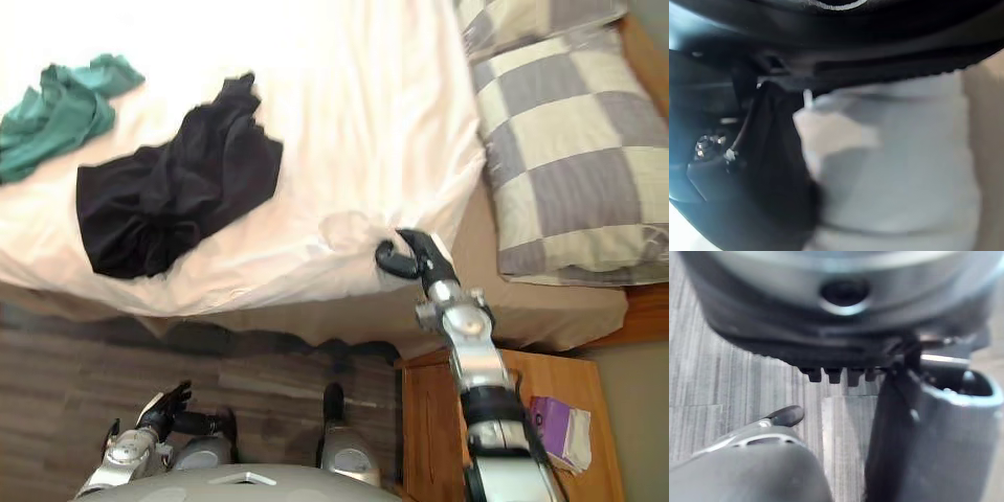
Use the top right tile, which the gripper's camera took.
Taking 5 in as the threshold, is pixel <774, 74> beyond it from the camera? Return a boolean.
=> false
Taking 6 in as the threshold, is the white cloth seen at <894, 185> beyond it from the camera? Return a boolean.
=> false
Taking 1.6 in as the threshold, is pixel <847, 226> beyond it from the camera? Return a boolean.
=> true
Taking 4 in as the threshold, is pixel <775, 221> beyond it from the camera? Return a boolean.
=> false
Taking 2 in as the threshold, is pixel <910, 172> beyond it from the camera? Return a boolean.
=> true
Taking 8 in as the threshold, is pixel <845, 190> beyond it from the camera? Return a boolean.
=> false
